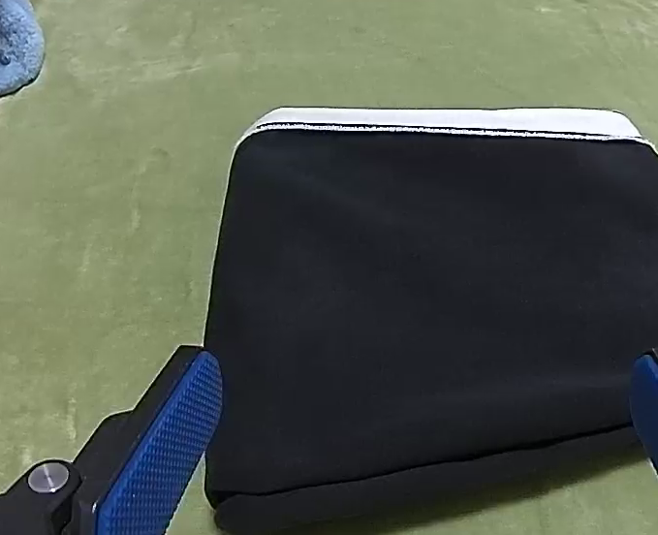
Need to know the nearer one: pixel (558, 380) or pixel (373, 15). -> In the comparison between pixel (558, 380) and pixel (373, 15), the closer to the camera is pixel (558, 380).
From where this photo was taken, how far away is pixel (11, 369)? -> The distance between the lens and pixel (11, 369) is 356 mm.
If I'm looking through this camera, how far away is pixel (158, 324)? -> The distance from the camera to pixel (158, 324) is 383 mm.
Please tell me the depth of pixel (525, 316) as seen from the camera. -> The depth of pixel (525, 316) is 320 mm.
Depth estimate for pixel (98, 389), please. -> The camera is separated from pixel (98, 389) by 349 mm.
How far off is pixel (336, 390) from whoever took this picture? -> Measured from the camera, pixel (336, 390) is 291 mm away.
